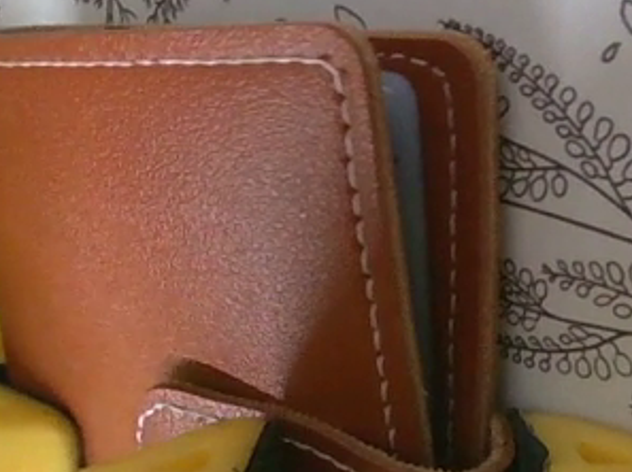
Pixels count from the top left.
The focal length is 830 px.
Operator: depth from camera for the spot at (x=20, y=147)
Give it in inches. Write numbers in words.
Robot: Four inches
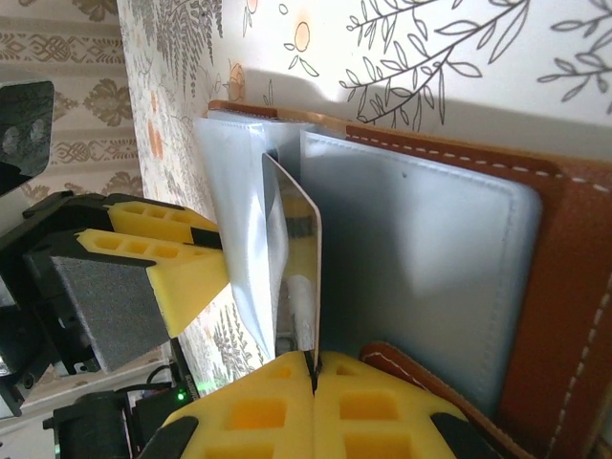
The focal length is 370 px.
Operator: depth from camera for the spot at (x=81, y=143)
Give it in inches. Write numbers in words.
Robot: Twenty-two inches
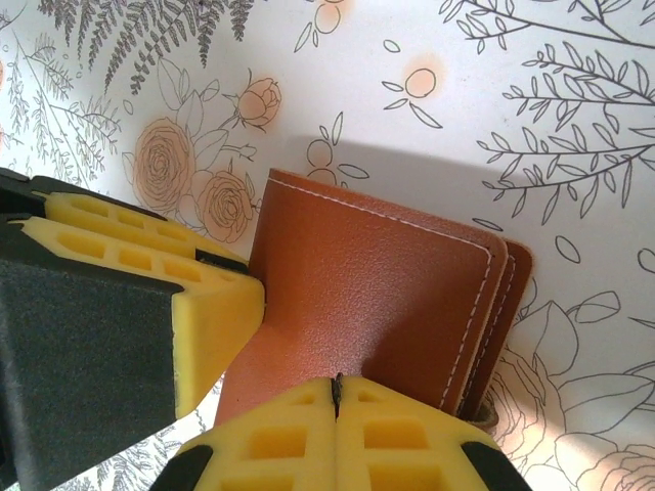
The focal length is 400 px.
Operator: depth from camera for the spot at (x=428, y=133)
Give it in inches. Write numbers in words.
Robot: Four inches
